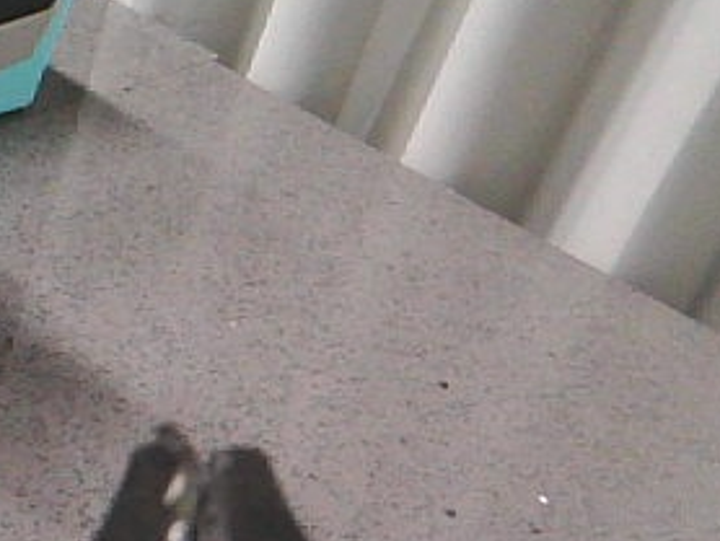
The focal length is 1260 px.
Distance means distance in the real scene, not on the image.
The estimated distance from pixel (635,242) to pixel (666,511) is 21.3 centimetres.
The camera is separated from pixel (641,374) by 68.2 centimetres.
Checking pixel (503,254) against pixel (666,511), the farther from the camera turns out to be pixel (503,254).
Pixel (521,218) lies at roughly 81.2 centimetres from the camera.
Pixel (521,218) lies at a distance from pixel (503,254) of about 7.4 centimetres.
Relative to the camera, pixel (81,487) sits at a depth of 45.8 centimetres.
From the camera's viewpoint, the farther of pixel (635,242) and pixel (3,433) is pixel (635,242).
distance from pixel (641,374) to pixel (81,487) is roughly 33.2 centimetres
